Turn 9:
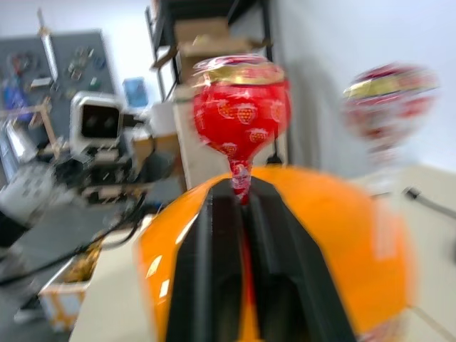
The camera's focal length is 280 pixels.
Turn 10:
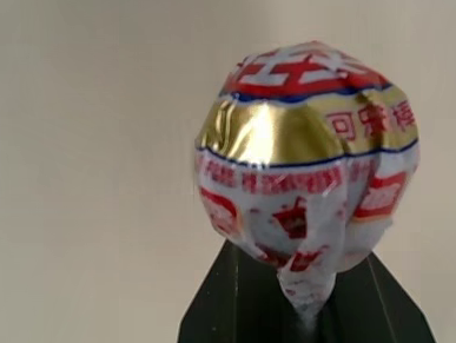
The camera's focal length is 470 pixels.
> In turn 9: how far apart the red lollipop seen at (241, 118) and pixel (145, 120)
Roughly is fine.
In the real scene, the red lollipop seen at (241, 118) and pixel (145, 120) are separated by 10 in, point to point.
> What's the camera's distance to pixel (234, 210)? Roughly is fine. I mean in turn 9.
Looking through the camera, pixel (234, 210) is about 3 in away.
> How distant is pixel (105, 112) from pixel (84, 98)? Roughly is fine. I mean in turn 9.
Between pixel (84, 98) and pixel (105, 112), the distance is 1 in.
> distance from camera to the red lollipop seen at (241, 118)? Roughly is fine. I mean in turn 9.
The z-distance from the camera to the red lollipop seen at (241, 118) is 3 in.
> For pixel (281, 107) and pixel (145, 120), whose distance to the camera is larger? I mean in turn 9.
For pixel (281, 107) versus pixel (145, 120), the deeper object is pixel (145, 120).
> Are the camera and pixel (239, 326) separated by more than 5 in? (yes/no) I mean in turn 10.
No.
